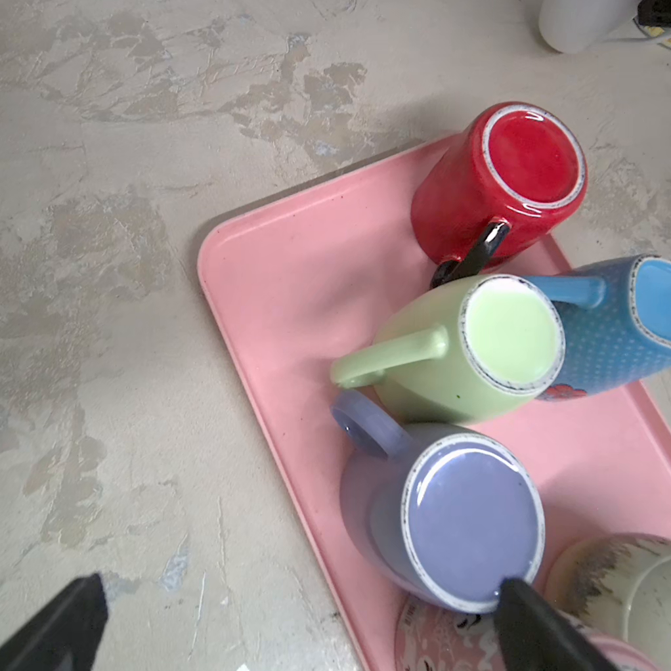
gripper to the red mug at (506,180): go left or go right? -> right
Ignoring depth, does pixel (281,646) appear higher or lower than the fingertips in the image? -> lower
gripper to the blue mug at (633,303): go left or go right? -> right
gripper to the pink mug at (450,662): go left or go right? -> right
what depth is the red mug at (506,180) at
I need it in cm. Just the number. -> 26.8
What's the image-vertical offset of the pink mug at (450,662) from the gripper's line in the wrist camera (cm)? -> 15.0 down
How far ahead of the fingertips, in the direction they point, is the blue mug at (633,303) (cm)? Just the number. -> 14.7
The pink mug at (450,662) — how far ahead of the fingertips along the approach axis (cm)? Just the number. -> 5.6
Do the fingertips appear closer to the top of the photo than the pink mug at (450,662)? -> yes
